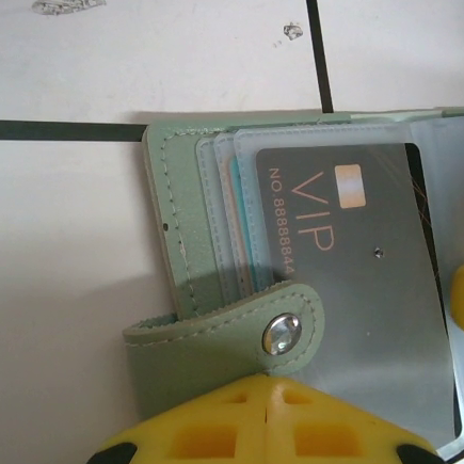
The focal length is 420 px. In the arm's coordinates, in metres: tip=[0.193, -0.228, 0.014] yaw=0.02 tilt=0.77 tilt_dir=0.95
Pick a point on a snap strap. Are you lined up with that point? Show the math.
Snap strap: at (284, 332)
Spot straight below the gripper: (251, 391)
Error right in the image ~ -0.003 m
Error up in the image ~ 0.015 m
Image right, in the arm's axes = (cos(yaw), sin(yaw)) = (cos(0.02), sin(0.02)) = (1.000, 0.020)
Image up, in the arm's axes = (-sin(yaw), cos(yaw)) = (-0.020, 1.000)
Move = error right * image right + error up * image up = -0.003 * (1.000, 0.020) + 0.015 * (-0.020, 1.000) = (-0.003, 0.015) m
New position = tip + move = (0.193, -0.228) + (-0.003, 0.015) = (0.190, -0.213) m
Distance to move = sqrt((-0.003)**2 + 0.015**2) = 0.015 m
Lined up (within 0.02 m)? 0.015 < 0.02, so yes
